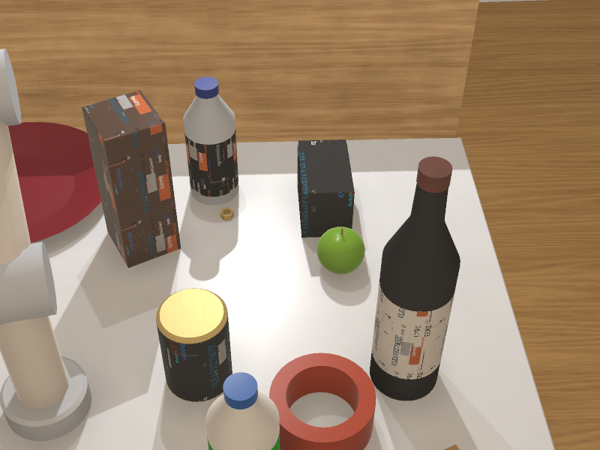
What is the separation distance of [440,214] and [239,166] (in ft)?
1.641

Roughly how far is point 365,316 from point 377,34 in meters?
0.433

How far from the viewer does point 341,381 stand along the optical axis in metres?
0.902

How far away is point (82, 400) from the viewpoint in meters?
0.881

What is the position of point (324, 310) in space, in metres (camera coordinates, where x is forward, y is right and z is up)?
(1.013, 0.029, -0.104)

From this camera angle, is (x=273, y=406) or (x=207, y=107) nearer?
(x=273, y=406)

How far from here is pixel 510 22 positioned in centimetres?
328.8

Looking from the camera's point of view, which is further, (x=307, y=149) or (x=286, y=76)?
(x=286, y=76)

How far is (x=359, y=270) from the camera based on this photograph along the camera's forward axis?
1.062 meters

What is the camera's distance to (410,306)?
81.4 centimetres

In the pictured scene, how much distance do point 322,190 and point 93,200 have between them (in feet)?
1.030

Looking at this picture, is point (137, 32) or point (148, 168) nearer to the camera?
point (148, 168)

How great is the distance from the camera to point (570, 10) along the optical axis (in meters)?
3.360

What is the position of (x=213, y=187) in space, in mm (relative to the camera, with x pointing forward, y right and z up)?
(1126, -116, 51)

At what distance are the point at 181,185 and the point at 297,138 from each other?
0.780 feet

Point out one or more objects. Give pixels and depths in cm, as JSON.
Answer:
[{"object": "box", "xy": [133, 176], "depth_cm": 97.3}, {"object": "can", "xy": [195, 343], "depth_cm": 84.3}]

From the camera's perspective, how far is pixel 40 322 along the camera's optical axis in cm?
79.7

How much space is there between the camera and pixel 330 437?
832 millimetres
